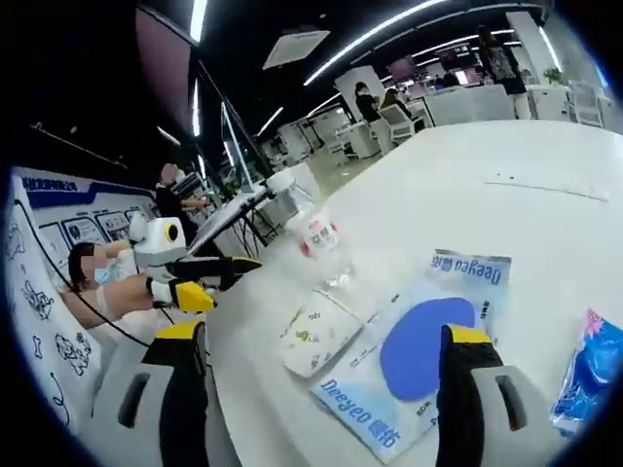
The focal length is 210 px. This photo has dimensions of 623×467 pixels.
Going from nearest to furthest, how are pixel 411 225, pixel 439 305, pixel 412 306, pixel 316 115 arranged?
pixel 439 305 → pixel 412 306 → pixel 411 225 → pixel 316 115

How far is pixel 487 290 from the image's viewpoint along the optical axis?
14.6cm

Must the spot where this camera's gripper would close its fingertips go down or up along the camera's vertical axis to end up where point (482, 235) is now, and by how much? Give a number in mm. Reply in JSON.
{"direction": "up", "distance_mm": 56}

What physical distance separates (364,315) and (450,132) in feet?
2.611

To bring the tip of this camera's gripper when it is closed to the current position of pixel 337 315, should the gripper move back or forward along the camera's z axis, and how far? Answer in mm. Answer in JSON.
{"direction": "forward", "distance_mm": 49}

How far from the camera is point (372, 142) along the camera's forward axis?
12.224 feet

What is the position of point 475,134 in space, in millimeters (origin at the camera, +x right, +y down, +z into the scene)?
(531, -349, 492)

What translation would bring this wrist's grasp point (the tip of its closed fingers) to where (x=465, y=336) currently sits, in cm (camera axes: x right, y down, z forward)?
(6.3, -0.4, -5.0)

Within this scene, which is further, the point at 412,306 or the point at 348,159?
the point at 348,159

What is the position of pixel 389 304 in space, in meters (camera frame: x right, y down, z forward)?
(0.074, 0.073, 0.204)

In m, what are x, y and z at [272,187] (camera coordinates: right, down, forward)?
(-0.057, -0.057, 0.230)

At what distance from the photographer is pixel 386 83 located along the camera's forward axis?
3.607m

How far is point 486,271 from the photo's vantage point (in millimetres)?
154

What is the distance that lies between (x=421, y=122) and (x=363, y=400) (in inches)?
127.90

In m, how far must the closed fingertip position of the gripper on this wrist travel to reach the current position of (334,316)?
0.052

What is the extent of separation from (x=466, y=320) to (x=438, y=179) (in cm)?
34.3

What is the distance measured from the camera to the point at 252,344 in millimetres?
266

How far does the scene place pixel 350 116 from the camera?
4496 mm

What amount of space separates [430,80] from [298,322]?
3.750 m

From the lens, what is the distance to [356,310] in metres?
0.235

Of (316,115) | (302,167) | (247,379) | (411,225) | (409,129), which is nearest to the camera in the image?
(247,379)

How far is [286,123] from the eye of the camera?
4.393 metres

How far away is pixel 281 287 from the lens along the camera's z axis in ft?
1.181

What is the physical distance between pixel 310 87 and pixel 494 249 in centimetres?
536.1

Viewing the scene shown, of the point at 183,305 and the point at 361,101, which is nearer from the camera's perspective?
the point at 183,305

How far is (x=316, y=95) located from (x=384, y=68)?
71.30 inches

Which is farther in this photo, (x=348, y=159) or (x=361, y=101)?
(x=348, y=159)
